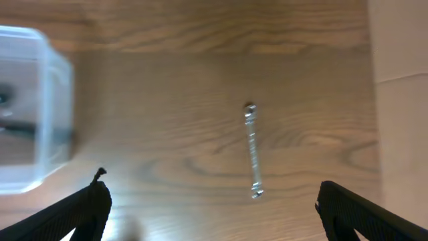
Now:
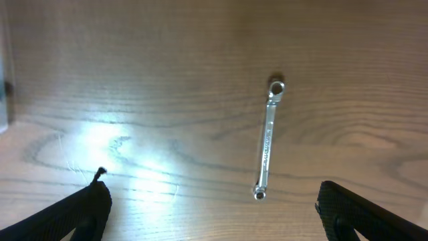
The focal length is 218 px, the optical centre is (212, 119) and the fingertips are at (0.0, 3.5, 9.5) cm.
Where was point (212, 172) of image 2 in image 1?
[218, 180]
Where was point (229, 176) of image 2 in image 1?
[231, 181]
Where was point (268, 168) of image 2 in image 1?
[257, 169]
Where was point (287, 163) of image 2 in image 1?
[270, 165]
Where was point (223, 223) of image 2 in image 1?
[234, 227]
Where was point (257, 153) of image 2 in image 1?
[247, 160]
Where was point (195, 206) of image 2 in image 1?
[210, 212]
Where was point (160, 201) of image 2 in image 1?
[182, 212]
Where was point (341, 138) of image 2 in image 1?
[302, 140]
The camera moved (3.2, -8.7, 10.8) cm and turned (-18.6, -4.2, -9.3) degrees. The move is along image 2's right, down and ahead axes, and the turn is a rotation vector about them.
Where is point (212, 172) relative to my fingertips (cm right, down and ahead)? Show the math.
Same point in image 1: (218, 180)
Lens distortion: small
With the camera's turn undone = (218, 180) rotated by (18.6, 4.2, 9.3) degrees = (230, 109)
Disparity in y = 109 − 172 = -63 px
Pixels from centre = 109 − 119 = -10 px
Depth = (focal length × move down − pixels from centre × move ahead) ÷ disparity = (218 × (-8.7) − (-10) × 10.8) ÷ (-63) = (-1896.6 − (-108)) ÷ (-63) = -1788.6 ÷ (-63) = 28.4 cm
Right of the camera = (x − centre x) × depth ÷ focal length = (212 − 212) × 28.4 ÷ 218 = 0.0 cm
Down from the camera = (y − centre y) × depth ÷ focal length = (172 − 119) × 28.4 ÷ 218 = 6.9 cm
From the fingertips = (right, down, depth) − fingertips = (0.0, 6.9, 28.4) − (0.0, 3.5, 9.5) = (0.0, 3.4, 18.9) cm
Would closing now pinch that exact spot? no
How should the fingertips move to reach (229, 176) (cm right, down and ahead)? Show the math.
Same point in image 1: (231, 181)
Lens distortion: small
With the camera's turn undone = (231, 181) rotated by (18.6, 4.2, 9.3) degrees = (242, 113)
Disparity in y = 113 − 176 = -63 px
Pixels from centre = 113 − 119 = -6 px
Depth = (focal length × move down − pixels from centre × move ahead) ÷ disparity = (218 × (-8.7) − (-6) × 10.8) ÷ (-63) = (-1896.6 − (-64.8)) ÷ (-63) = -1831.8 ÷ (-63) = 29.1 cm
Right of the camera = (x − centre x) × depth ÷ focal length = (229 − 212) × 29.1 ÷ 218 = 2.3 cm
Down from the camera = (y − centre y) × depth ÷ focal length = (176 − 119) × 29.1 ÷ 218 = 7.6 cm
From the fingertips = (right, down, depth) − fingertips = (2.3, 7.6, 29.1) − (0.0, 3.5, 9.5) = (2.3, 4.1, 19.6) cm
Would closing now pinch that exact spot? no
